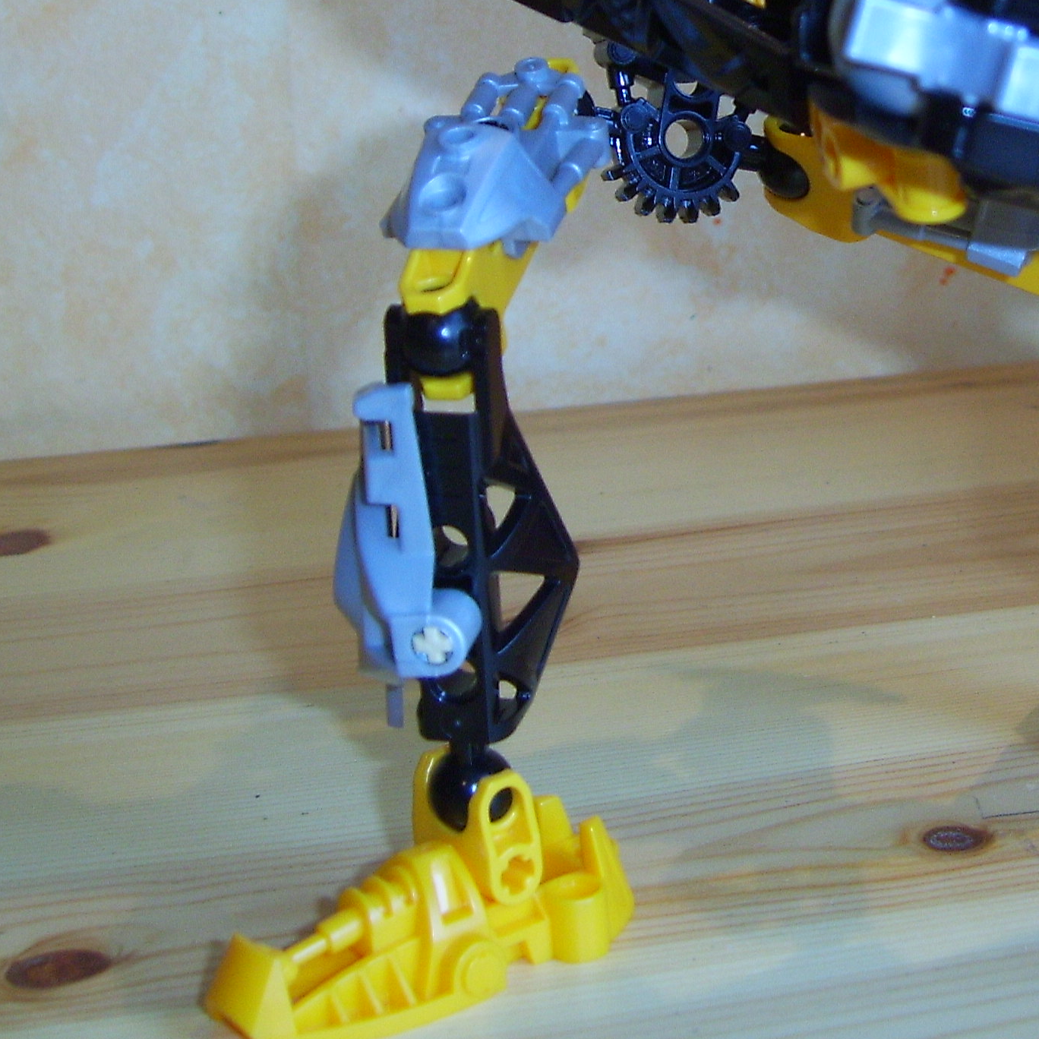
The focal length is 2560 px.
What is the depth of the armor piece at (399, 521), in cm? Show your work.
Endpoints: (362, 389), (448, 676)
Physical size: about 3.4 cm
Apparent size = sqrt((448 - 362)^2 + (676 - 389)^2) = 300 px
Distance from the camera = focal length * physical size / apparent size = 2560 * 3.4 / 300 = 29.0 cm
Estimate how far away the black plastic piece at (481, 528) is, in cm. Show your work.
Endpoints: (403, 306), (450, 817)
Physical size: about 6.1 cm
Apparent size = sqrt((450 - 403)^2 + (817 - 306)^2) = 513 px
Distance from the camera = focal length * physical size / apparent size = 2560 * 6.1 / 513 = 30.4 cm
